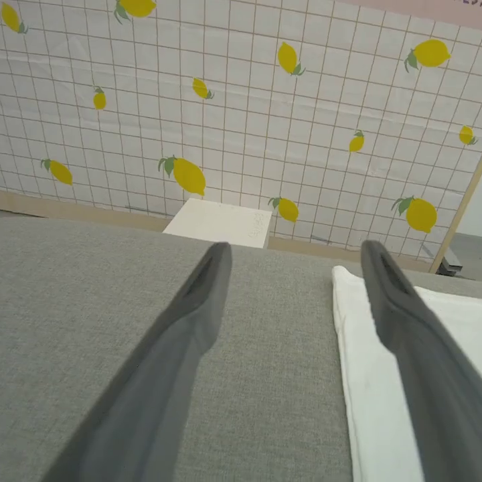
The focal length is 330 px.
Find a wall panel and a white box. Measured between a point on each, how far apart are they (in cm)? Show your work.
Wall panel: at (258, 100), depth ≈ 72.8 cm
White box: at (221, 224), depth ≈ 78.7 cm
Offset across the image ≈ 29.1 cm
Depth offset = 78.7 - 72.8 = 5.9 cm
Total distance = sqrt(offset across the image^2 + depth offset^2) = sqrt(29.1^2 + 5.9^2) = 29.7 cm
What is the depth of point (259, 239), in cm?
74.8
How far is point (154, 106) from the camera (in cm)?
75.3
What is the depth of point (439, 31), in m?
0.635
